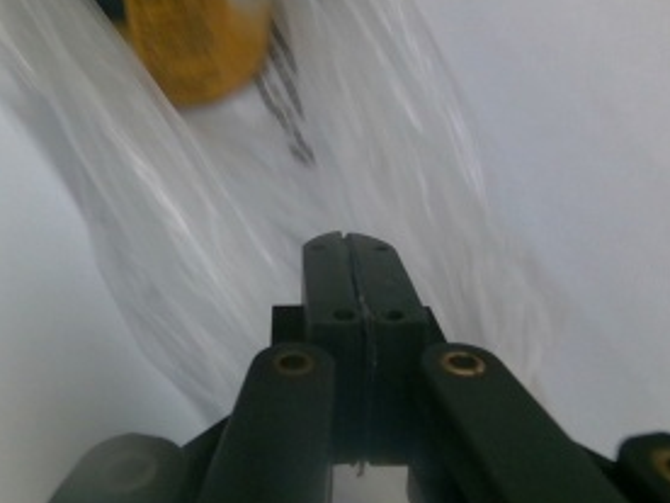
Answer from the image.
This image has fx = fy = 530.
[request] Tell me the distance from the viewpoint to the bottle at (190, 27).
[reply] 14.9 centimetres
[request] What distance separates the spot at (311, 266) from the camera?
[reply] 9.9 centimetres
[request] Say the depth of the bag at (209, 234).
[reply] 15.5 centimetres
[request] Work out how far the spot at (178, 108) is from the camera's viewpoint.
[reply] 16.7 centimetres
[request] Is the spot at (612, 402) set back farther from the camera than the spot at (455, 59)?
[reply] Nope
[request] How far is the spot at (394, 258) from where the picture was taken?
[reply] 10.4 centimetres
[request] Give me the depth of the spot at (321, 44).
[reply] 17.9 centimetres
